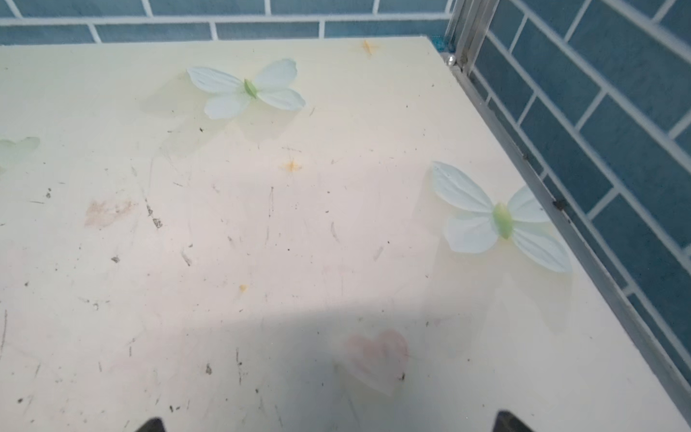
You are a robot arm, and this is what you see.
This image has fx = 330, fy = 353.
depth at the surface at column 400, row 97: 33.2 centimetres
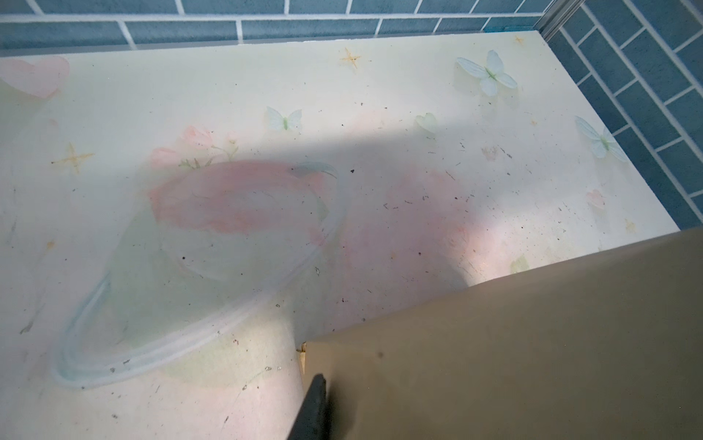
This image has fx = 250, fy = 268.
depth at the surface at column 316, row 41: 34.5 centimetres
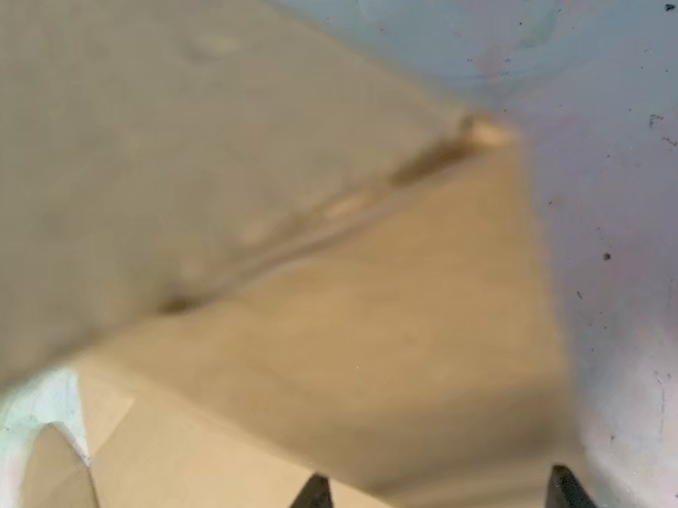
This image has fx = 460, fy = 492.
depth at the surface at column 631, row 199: 18.7 centimetres
